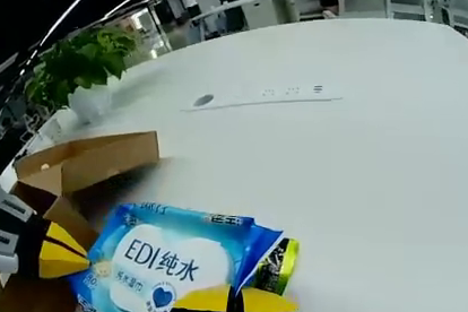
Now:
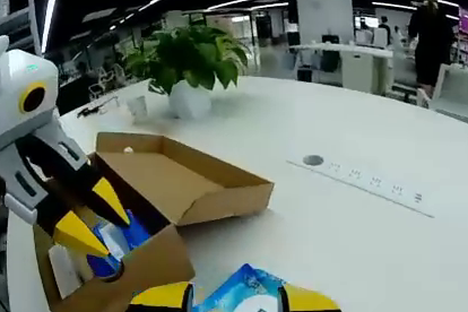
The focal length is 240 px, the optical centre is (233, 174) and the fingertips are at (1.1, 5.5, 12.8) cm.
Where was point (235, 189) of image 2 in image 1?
[106, 146]
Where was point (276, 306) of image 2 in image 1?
[148, 232]
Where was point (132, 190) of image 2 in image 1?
[39, 190]
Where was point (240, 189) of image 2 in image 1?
[112, 146]
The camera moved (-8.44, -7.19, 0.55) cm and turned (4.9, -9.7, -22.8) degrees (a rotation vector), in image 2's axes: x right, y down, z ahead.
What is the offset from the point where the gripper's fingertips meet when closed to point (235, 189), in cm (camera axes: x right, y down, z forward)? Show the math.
Same point in image 1: (106, 146)
Lens distortion: too large to triangulate
Depth ≈ 25.6 cm
Right of the camera = (x − centre x) × depth ÷ focal length = (235 − 233) × 25.6 ÷ 240 = 0.2 cm
Down from the camera = (y − centre y) × depth ÷ focal length = (189 − 174) × 25.6 ÷ 240 = 1.6 cm
From the fingertips = (right, down, depth) − fingertips = (0.2, 1.6, 25.6) − (1.1, 5.5, 12.8) = (-0.9, -3.9, 12.8) cm
Would closing now pinch that exact spot? no
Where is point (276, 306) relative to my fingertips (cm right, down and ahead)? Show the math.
Same point in image 1: (148, 232)
Lens distortion: too large to triangulate
Depth ≈ 19.0 cm
Right of the camera ≈ 3.8 cm
Down from the camera ≈ 12.0 cm
From the fingertips = (right, down, depth) − fingertips = (3.8, 12.0, 19.0) − (1.1, 5.5, 12.8) = (2.7, 6.5, 6.2) cm
Would closing now pinch that exact spot? no
